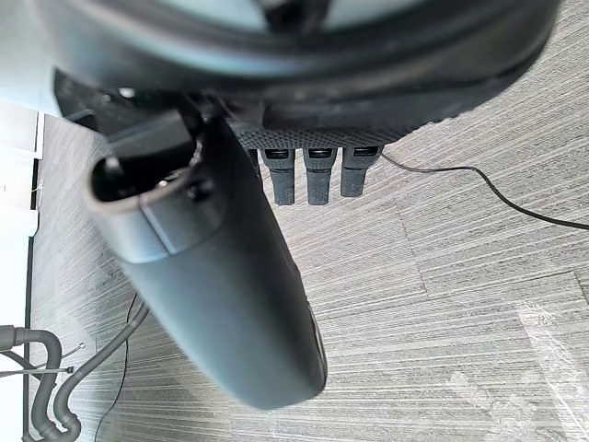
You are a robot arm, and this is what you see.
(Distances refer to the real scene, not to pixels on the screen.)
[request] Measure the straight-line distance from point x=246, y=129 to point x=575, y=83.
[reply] Somewhere around 69.1 cm.
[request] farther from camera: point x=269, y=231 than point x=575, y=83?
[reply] no
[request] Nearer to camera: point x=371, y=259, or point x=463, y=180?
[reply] The nearer one is point x=463, y=180.
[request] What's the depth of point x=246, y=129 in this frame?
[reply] Maybe 7.0 cm.
